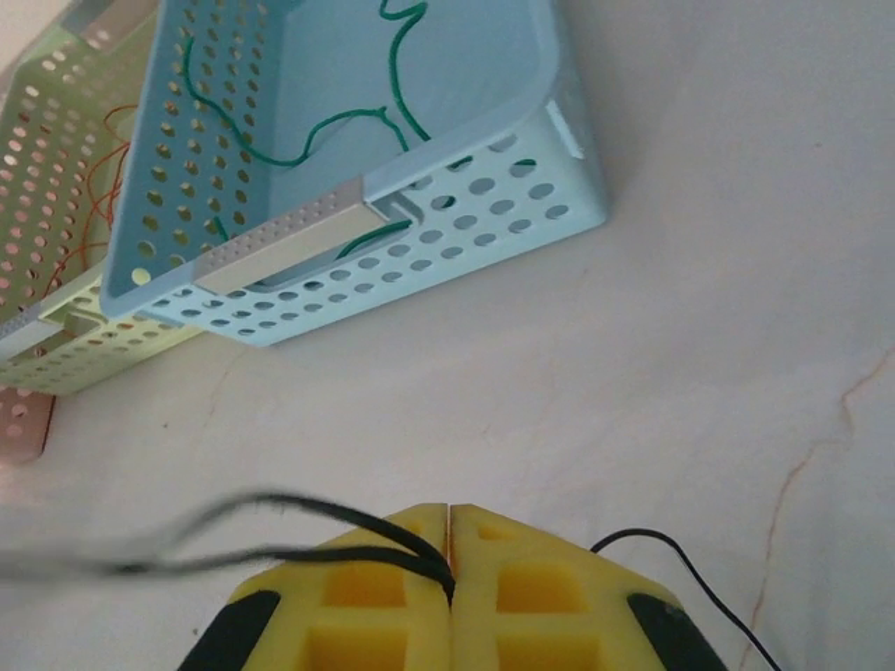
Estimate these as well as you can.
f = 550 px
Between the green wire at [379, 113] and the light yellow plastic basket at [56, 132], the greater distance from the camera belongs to the light yellow plastic basket.
